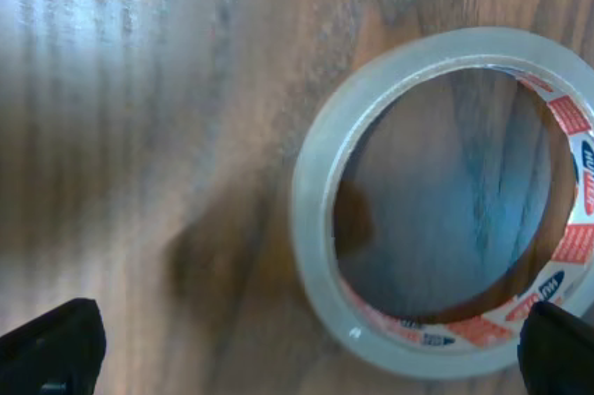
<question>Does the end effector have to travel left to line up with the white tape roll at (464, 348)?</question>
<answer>No</answer>
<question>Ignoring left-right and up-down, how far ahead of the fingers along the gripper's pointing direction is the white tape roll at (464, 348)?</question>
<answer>About 0.7 in</answer>
